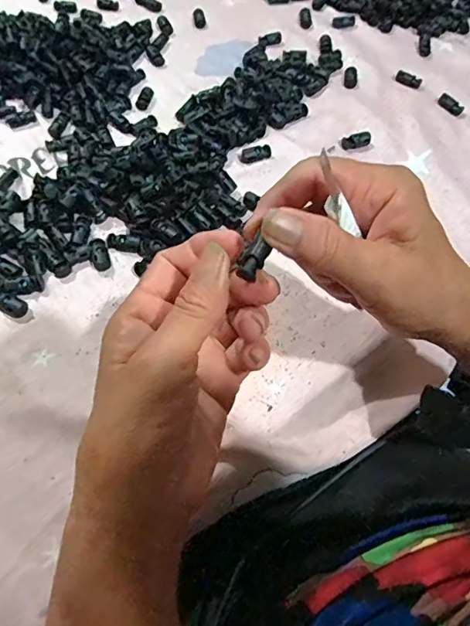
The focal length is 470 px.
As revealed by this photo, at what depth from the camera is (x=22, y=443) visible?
0.977 ft

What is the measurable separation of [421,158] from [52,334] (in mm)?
361

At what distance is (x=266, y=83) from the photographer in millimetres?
482

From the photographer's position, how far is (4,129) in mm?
449

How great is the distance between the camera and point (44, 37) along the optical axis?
0.479 m

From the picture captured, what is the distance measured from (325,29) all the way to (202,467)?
0.535 m

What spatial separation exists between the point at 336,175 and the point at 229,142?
24.2cm

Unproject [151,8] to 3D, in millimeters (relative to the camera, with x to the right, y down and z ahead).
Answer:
(-100, -367, 563)

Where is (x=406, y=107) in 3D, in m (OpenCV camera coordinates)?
(0.173, -0.208, 0.469)

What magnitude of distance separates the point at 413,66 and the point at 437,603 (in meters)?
0.504

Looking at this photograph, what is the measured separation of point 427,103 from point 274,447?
1.268 ft

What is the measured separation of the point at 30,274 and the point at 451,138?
404 millimetres

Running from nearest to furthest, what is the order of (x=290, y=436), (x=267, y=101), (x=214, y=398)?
(x=214, y=398) < (x=290, y=436) < (x=267, y=101)

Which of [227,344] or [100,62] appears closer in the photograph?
[227,344]

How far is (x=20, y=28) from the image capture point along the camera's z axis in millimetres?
483

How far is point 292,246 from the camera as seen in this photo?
0.210 metres

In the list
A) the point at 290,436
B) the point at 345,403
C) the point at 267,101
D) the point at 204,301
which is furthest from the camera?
the point at 267,101

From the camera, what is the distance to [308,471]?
309mm

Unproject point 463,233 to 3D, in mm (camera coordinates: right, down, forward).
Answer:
(192, -67, 392)

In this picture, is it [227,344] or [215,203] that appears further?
[215,203]

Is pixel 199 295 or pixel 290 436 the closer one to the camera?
pixel 199 295

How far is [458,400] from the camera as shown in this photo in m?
0.308

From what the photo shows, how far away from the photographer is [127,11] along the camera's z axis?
56.0 cm
